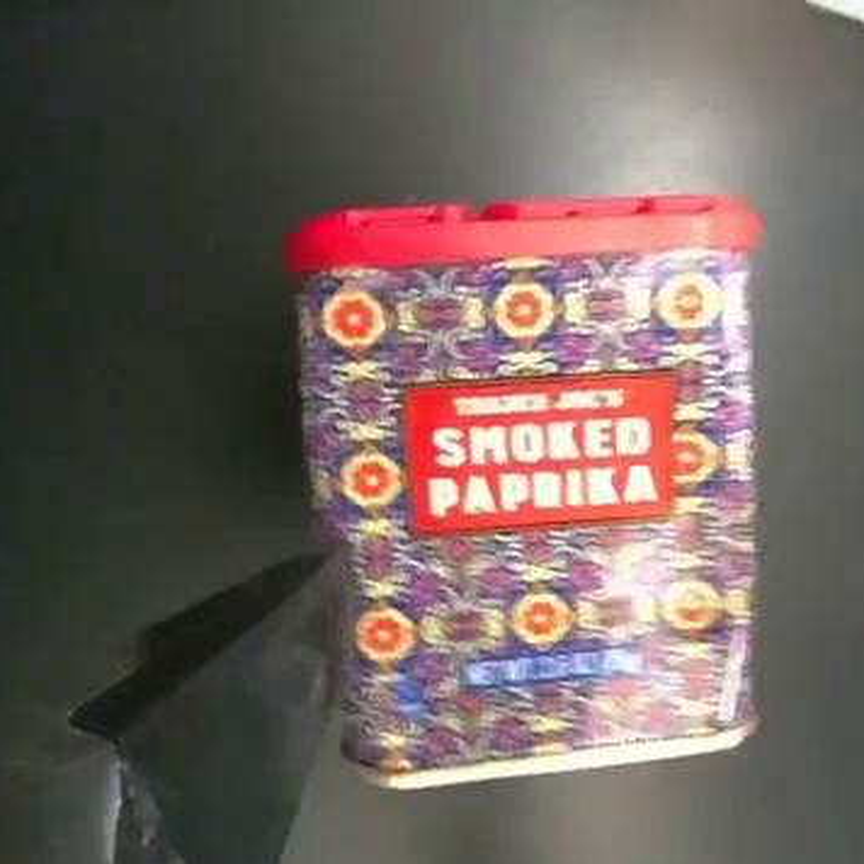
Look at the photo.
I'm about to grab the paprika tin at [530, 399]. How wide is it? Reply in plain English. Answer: The paprika tin at [530, 399] measures 5.8 centimetres across.
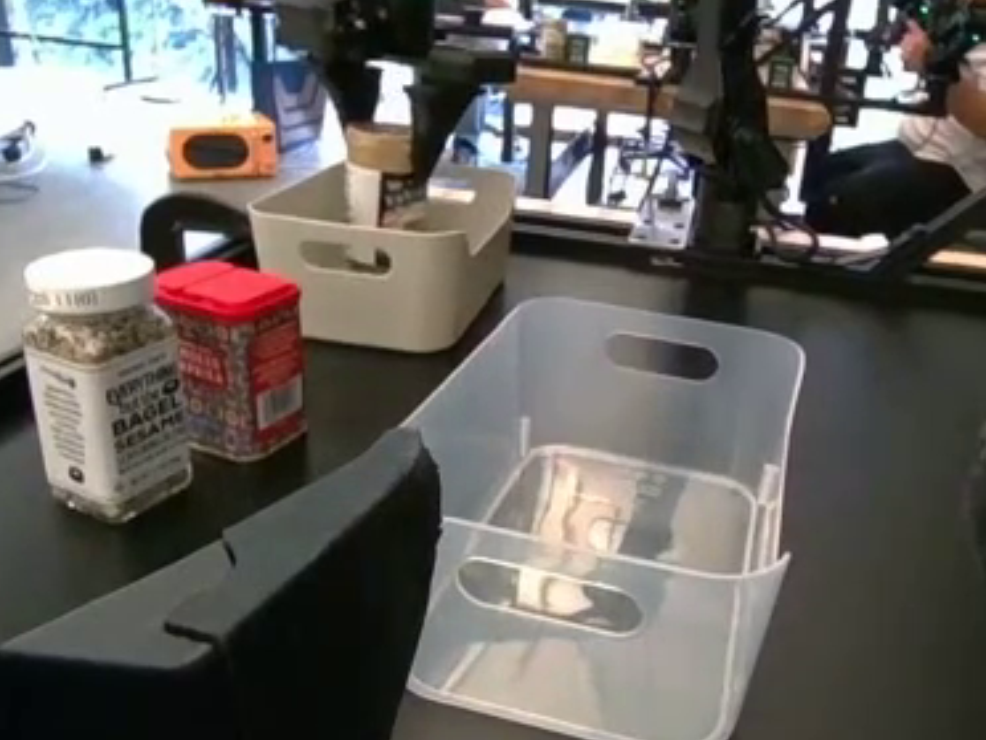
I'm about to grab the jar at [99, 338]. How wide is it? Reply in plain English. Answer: The jar at [99, 338] measures 6.1 centimetres across.
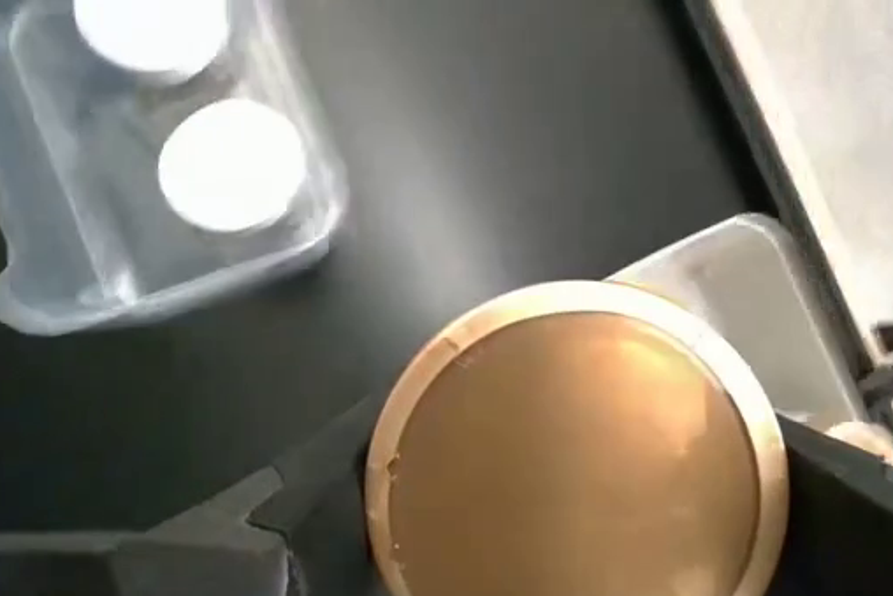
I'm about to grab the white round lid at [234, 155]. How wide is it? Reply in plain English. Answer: The white round lid at [234, 155] measures 4.8 centimetres across.
